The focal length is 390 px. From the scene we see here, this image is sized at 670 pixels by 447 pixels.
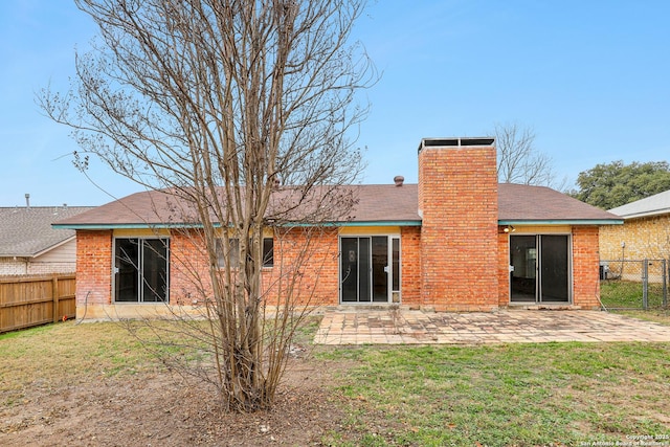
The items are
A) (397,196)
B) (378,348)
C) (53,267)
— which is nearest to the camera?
(378,348)

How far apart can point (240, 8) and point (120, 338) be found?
7.11 m

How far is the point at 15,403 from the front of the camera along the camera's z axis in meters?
4.48

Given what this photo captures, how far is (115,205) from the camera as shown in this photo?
1156 centimetres

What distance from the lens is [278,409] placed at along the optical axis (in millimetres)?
3816

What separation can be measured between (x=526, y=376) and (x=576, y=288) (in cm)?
666

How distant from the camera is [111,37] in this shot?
3.62m

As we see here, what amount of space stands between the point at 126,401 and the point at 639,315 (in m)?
11.0

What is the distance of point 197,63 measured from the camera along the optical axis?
142 inches

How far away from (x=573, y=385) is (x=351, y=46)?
4.66 metres

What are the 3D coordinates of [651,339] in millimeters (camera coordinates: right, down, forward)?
(5572, 2045, 6871)

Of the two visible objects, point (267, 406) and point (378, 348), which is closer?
point (267, 406)

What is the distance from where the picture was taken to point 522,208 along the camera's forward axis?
10984 mm

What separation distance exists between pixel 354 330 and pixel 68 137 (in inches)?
232

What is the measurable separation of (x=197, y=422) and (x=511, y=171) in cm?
2772

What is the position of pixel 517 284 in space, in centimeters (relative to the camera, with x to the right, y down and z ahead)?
(495, 164, 1058)

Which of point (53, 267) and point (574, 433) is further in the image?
point (53, 267)

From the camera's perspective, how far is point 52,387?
500cm

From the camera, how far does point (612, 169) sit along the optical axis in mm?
31891

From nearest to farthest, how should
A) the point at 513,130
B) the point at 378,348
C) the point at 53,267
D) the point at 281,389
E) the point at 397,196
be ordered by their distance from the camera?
1. the point at 281,389
2. the point at 378,348
3. the point at 397,196
4. the point at 53,267
5. the point at 513,130

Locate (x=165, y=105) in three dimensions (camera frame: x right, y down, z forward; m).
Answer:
(-1.59, -1.11, 3.68)

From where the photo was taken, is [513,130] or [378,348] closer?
[378,348]

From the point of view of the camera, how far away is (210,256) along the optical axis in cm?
350
